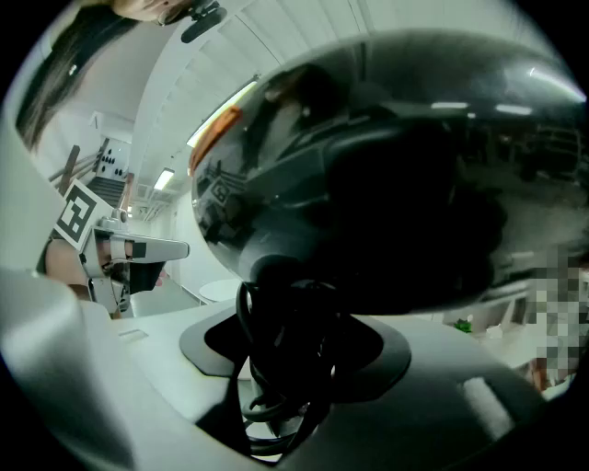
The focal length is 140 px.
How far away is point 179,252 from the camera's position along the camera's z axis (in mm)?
150
